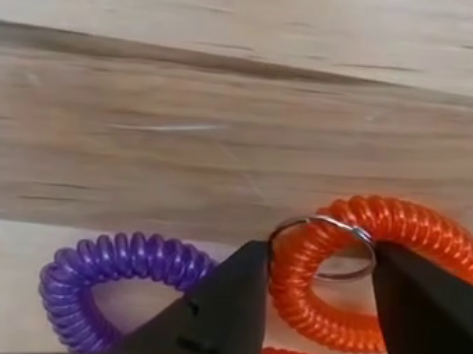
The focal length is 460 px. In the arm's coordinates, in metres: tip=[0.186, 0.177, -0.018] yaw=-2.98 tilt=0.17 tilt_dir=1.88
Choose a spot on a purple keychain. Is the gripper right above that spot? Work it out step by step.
Purple keychain: at (114, 288)
Where the gripper would land: (322, 256)
Gap right in the picture ~ -0.053 m
Gap up in the picture ~ -0.015 m
Picture right, in the arm's axes = (cos(yaw), sin(yaw)) = (cos(-2.98), sin(-2.98)) = (-0.987, -0.161)
Picture up, in the arm's axes = (-sin(yaw), cos(yaw)) = (0.161, -0.987)
Move = gap right * picture right + gap up * picture up = -0.053 * (-0.987, -0.161) + (-0.015) * (0.161, -0.987) = (0.050, 0.023) m
Target = tip + move = (0.186, 0.177) + (0.050, 0.023) = (0.236, 0.200) m
Length of the move = sqrt(0.050**2 + 0.023**2) = 0.055 m
Lined up (within 0.02 m)? 0.055 >= 0.02, so no
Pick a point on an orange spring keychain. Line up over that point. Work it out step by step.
Orange spring keychain: at (398, 221)
Where the gripper would land: (322, 256)
Gap right in the picture ~ 0.019 m
Gap up in the picture ~ 0.008 m
Picture right, in the arm's axes = (cos(yaw), sin(yaw)) = (cos(-2.98), sin(-2.98)) = (-0.987, -0.161)
Picture up, in the arm's axes = (-sin(yaw), cos(yaw)) = (0.161, -0.987)
Move = gap right * picture right + gap up * picture up = 0.019 * (-0.987, -0.161) + 0.008 * (0.161, -0.987) = (-0.017, -0.011) m
Target = tip + move = (0.186, 0.177) + (-0.017, -0.011) = (0.169, 0.166) m
Length of the move = sqrt((-0.017)**2 + (-0.011)**2) = 0.02025 m
Already lined up (within 0.02 m)? 0.02025 >= 0.02, so no
